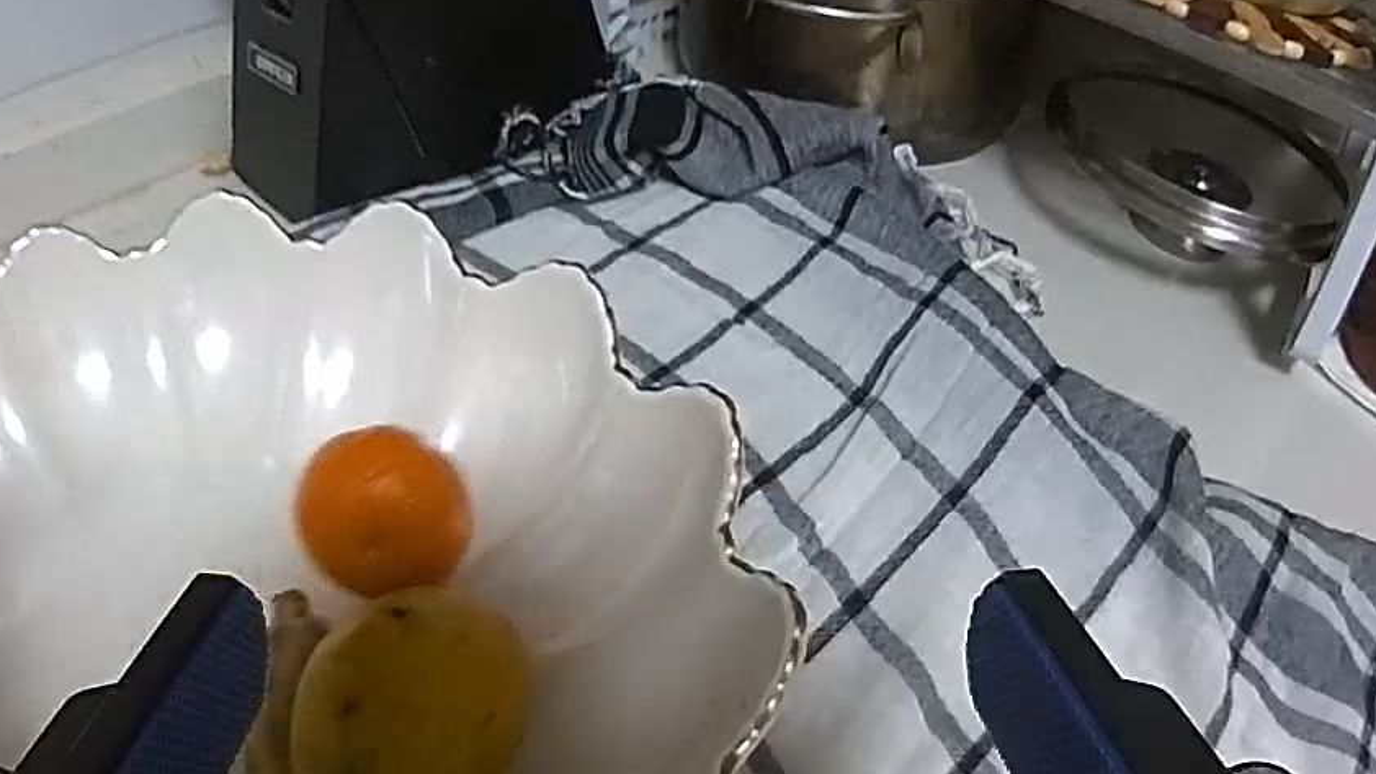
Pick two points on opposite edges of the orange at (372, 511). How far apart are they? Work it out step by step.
Real size ~ 4.8 cm
Opposite edges: (294, 528), (468, 492)
Size in pixels = sqrt((468 - 294)**2 + (528 - 492)**2) = 178 px
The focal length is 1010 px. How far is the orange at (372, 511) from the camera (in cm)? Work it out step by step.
Distance = focal length * real size / size in pixels = 1010 * 4.8 / 178 = 27.2 cm
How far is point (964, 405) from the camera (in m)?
0.33
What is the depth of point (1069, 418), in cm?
32.4
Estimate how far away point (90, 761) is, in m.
0.07
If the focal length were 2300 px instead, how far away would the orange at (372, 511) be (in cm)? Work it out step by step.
Distance = focal length * real size / size in pixels = 2300 * 4.8 / 178 = 62.0 cm
